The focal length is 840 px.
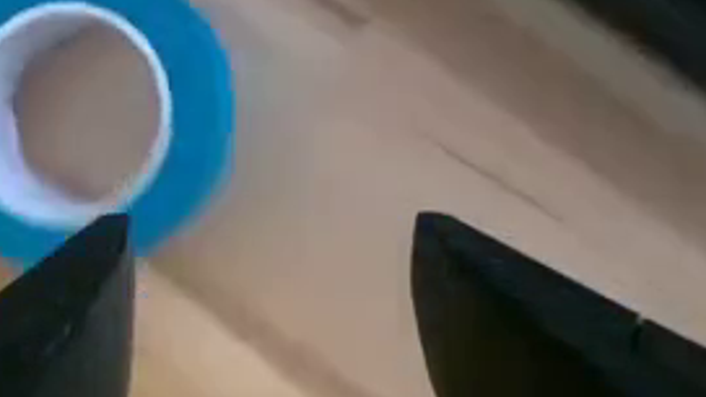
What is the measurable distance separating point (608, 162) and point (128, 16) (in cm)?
9.7

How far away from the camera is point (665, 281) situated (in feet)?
0.585

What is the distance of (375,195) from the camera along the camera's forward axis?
176 mm

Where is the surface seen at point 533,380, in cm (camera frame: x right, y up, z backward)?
(1.6, -1.6, -8.2)

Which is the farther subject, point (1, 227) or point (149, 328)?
point (149, 328)

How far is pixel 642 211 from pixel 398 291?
49mm

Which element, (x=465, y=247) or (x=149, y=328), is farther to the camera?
(x=149, y=328)

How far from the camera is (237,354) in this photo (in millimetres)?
179

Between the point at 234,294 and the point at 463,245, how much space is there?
0.088 meters

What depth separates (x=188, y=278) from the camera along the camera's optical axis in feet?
0.580

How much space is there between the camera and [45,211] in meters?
0.162

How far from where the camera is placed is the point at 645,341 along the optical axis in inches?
3.09

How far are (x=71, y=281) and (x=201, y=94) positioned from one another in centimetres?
7.8

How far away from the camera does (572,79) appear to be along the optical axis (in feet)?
0.571

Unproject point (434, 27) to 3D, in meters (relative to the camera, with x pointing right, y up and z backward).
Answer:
(0.016, 0.035, -0.172)

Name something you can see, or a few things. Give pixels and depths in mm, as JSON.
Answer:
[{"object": "blue tape roll", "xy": [73, 112], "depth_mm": 173}]

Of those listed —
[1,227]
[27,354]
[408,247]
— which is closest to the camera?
[27,354]

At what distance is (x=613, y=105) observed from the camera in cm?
17.5
